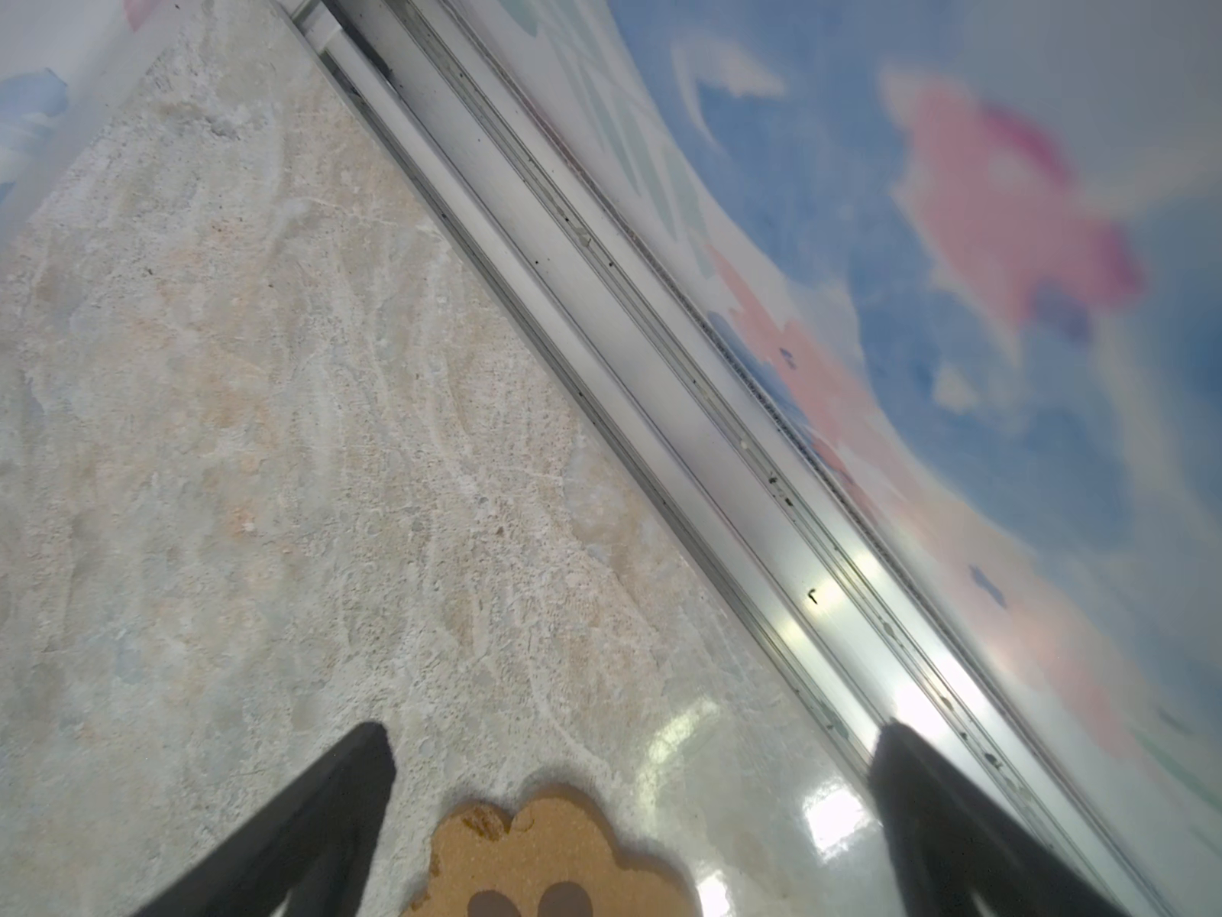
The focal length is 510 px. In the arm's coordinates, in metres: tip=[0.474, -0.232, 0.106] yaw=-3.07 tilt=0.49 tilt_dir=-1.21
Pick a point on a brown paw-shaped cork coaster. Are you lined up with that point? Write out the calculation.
Brown paw-shaped cork coaster: at (535, 864)
Going straight down, the gripper lands at: (662, 611)
Error right in the image ~ -0.045 m
Error up in the image ~ -0.086 m
Image right, in the arm's axes = (cos(yaw), sin(yaw)) = (cos(-3.07), sin(-3.07)) = (-0.997, -0.072)
Image up, in the arm's axes = (-sin(yaw), cos(yaw)) = (0.072, -0.997)
Move = error right * image right + error up * image up = -0.045 * (-0.997, -0.072) + (-0.086) * (0.072, -0.997) = (0.039, 0.089) m
Target = tip + move = (0.474, -0.232) + (0.039, 0.089) = (0.513, -0.143) m
Distance to move = sqrt(0.039**2 + 0.089**2) = 0.097 m
Lined up (within 0.02 m)? 0.097 >= 0.02, so no
